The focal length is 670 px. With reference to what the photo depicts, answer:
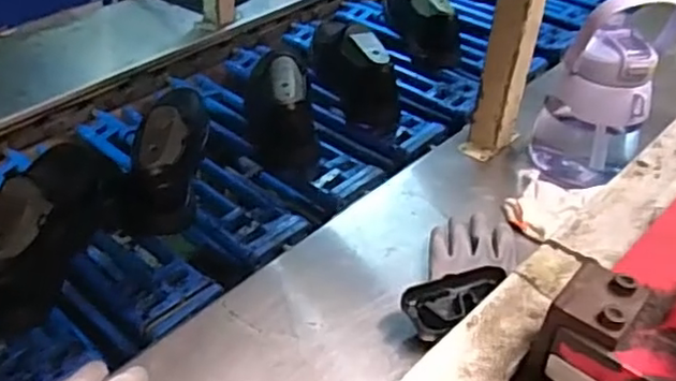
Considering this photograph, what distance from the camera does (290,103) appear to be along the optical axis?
81.5 centimetres

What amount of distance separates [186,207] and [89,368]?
9.42 inches

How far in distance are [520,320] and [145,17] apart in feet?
3.052

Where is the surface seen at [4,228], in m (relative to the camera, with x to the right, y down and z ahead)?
(-0.319, 0.036, 0.605)

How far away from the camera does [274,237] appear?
2.456 feet

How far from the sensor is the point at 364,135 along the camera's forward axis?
3.047 ft

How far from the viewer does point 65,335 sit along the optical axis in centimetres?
61.9

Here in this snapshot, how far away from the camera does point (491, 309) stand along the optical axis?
0.447 meters

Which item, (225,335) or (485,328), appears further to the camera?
(225,335)

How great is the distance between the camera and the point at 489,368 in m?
0.411

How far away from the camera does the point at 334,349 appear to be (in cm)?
60.8

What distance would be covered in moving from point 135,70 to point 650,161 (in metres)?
0.717

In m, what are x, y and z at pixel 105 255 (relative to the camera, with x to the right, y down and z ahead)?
(-0.251, 0.071, 0.697)

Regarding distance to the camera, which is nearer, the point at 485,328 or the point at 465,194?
the point at 485,328

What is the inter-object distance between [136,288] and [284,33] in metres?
0.650

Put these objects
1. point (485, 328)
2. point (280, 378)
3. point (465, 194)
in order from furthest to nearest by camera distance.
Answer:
point (465, 194) > point (280, 378) > point (485, 328)

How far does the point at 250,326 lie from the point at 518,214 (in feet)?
1.065

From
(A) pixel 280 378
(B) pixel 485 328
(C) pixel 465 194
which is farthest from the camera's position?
(C) pixel 465 194

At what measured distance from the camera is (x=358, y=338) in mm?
617

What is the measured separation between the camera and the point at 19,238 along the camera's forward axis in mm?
612

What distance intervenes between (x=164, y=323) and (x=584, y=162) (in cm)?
53.4

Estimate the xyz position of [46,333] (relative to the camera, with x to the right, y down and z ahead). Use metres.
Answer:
(-0.280, 0.137, 0.616)
